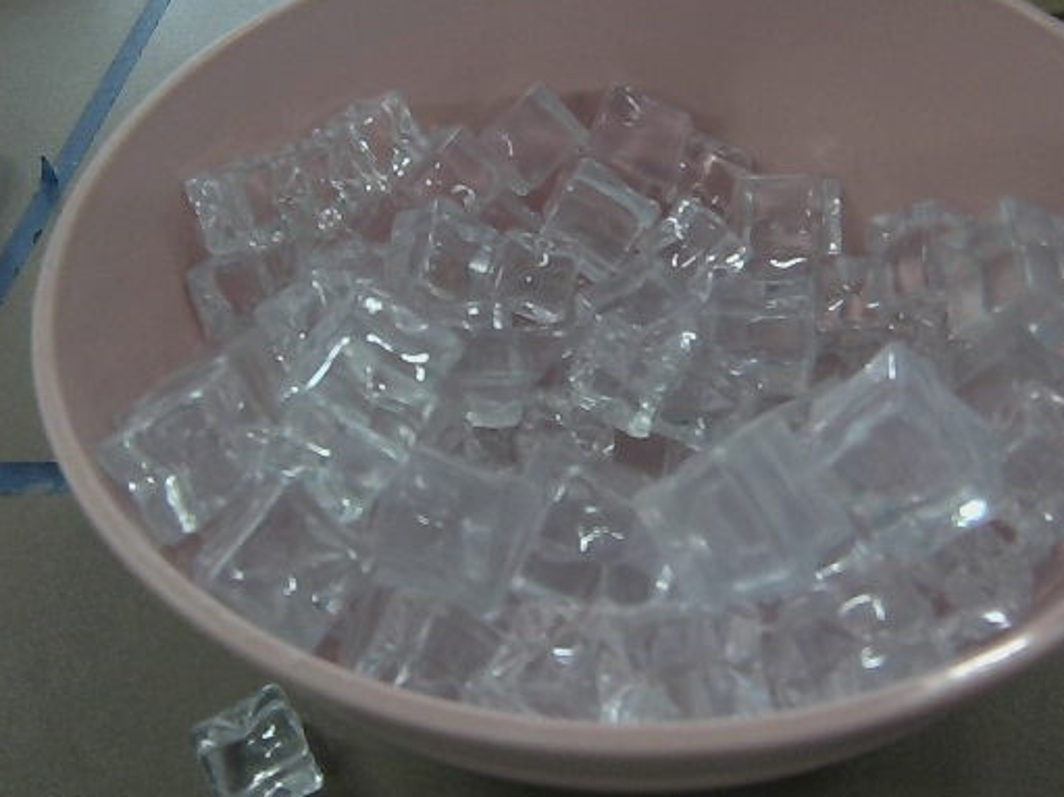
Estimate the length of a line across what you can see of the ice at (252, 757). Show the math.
Physical size ~ 2.1 cm
Opposite edges: (206, 777), (305, 734)
Size in pixels = sqrt((305 - 206)**2 + (777 - 734)**2) = 108 px
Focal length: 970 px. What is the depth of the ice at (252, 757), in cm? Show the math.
Distance from the camera = focal length * physical size / size in pixels = 970 * 2.1 / 108 = 18.9 cm
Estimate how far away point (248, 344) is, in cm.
18.1
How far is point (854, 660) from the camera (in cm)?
13.7
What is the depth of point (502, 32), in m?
0.245
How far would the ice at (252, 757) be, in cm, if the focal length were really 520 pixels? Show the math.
Distance from the camera = focal length * physical size / size in pixels = 520 * 2.1 / 108 = 10.1 cm
